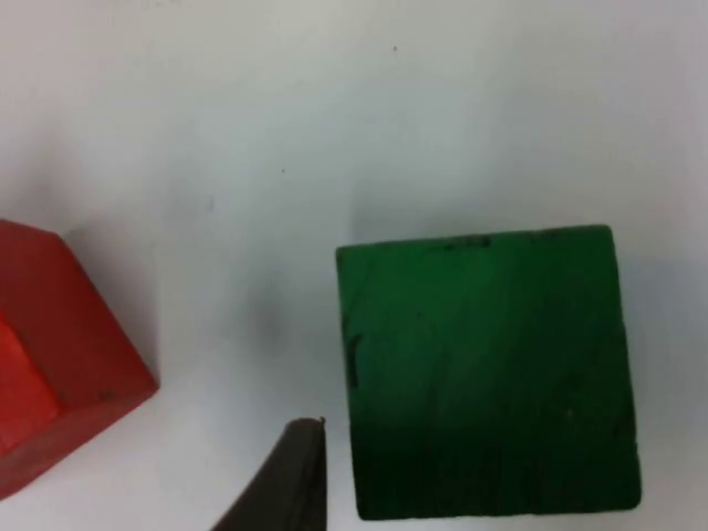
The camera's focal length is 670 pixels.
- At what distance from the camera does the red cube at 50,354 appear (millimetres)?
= 139
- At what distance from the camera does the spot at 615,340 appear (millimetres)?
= 116
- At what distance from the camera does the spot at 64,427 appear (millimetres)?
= 143
